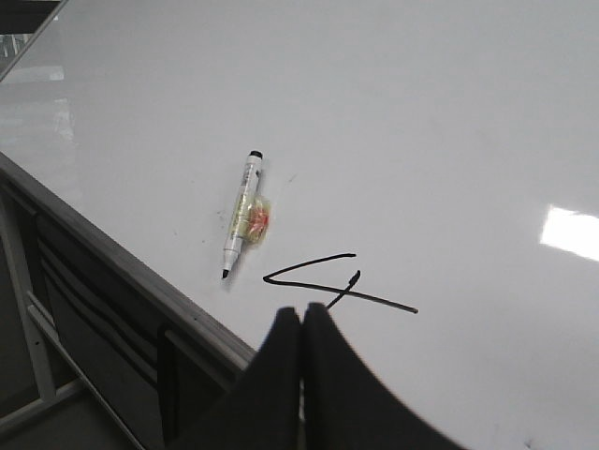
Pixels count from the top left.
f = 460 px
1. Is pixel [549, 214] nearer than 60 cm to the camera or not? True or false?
true
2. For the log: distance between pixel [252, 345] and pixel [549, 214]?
25.6 cm
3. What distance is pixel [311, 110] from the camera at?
48.2 cm
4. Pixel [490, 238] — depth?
34.8 cm
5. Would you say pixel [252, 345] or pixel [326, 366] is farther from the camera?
pixel [252, 345]
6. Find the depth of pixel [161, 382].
62.5 cm
